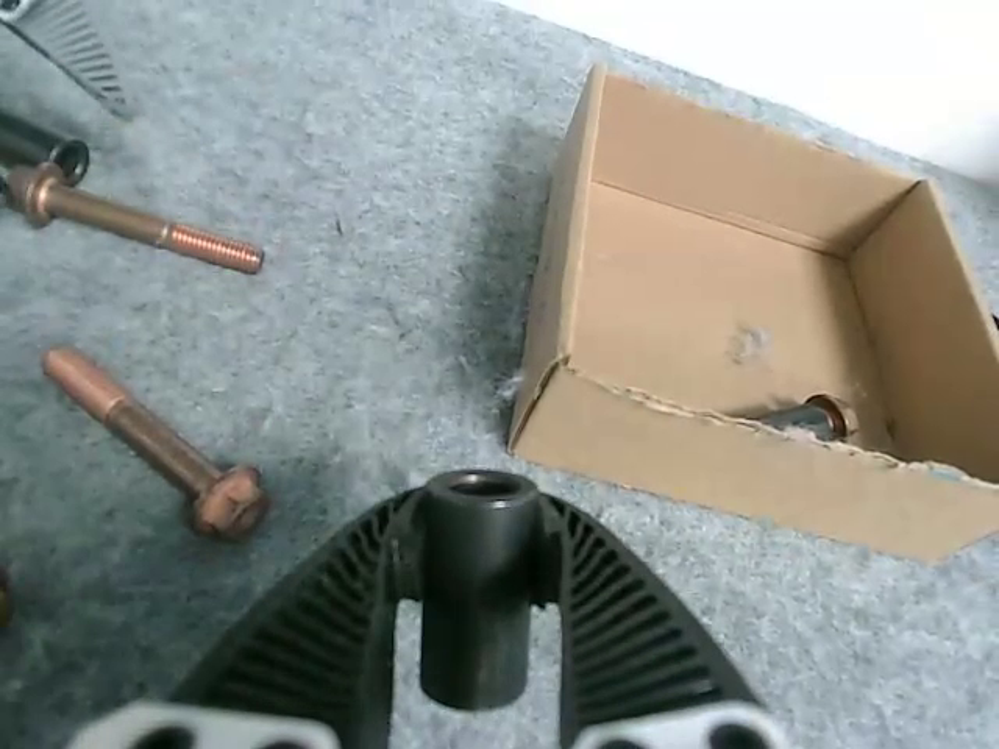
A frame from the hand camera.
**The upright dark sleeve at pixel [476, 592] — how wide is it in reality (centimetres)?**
About 2 cm

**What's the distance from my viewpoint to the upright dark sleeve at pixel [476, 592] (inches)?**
About 4 in

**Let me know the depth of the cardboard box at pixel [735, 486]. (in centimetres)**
About 21 cm

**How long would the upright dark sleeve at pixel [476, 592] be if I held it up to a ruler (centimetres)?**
About 4 cm

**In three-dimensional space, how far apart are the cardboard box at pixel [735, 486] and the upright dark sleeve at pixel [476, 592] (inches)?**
About 5 in

